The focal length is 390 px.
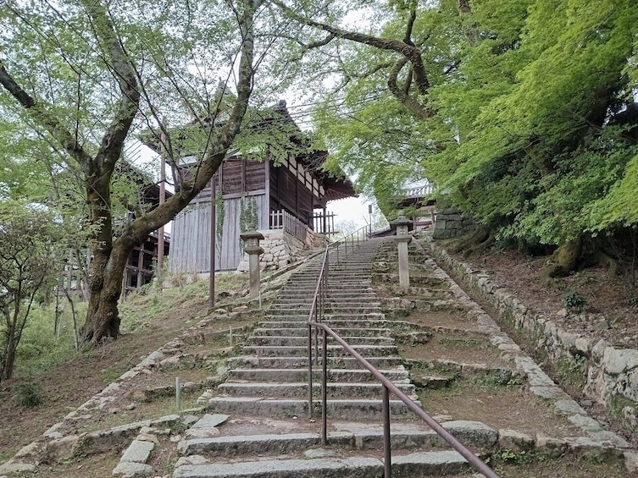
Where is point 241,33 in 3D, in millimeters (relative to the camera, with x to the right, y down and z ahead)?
(-1361, -3631, 6889)

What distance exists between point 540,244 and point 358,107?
6287mm

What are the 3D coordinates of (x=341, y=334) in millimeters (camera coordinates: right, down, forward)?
(367, 1598, 6534)

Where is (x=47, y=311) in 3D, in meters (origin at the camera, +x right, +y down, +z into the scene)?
(-7.39, 1.98, 10.58)

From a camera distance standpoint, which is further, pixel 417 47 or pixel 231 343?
pixel 417 47

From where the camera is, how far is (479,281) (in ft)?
29.5

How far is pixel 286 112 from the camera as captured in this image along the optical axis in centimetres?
1186

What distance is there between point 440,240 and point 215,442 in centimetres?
1263

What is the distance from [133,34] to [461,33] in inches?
351

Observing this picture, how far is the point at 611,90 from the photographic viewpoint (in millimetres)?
5818

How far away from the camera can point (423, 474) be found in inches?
125

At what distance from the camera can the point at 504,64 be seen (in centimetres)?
592

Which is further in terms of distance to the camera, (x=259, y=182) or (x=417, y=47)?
(x=259, y=182)

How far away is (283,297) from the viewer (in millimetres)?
8948

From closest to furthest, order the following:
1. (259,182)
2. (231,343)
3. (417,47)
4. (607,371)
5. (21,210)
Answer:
(607,371)
(21,210)
(231,343)
(417,47)
(259,182)

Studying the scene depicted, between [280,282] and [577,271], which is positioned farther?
[280,282]

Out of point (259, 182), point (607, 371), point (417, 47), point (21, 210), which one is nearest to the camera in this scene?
point (607, 371)

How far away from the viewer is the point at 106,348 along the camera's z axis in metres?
7.12

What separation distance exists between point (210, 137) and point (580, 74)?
18.6ft

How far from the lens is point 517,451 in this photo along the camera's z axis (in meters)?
3.59

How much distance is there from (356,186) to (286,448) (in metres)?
10.7

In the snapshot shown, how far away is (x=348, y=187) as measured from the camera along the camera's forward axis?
78.8ft

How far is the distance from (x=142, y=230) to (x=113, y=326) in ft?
6.51
